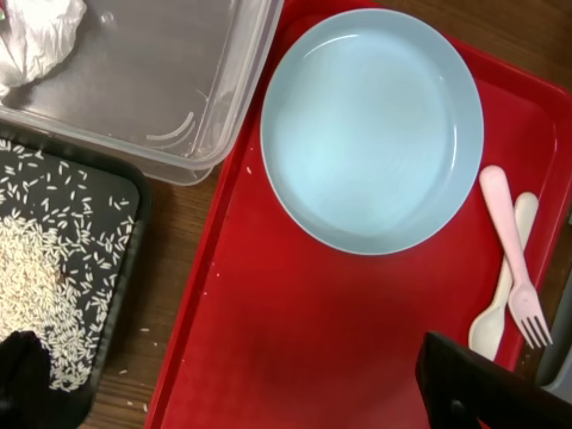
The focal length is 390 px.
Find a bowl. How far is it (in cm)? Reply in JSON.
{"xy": [373, 118], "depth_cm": 31.2}
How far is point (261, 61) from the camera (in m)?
0.198
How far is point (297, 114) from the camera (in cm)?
29.9
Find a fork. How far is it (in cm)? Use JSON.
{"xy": [524, 308], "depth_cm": 33.2}
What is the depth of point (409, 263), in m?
0.328
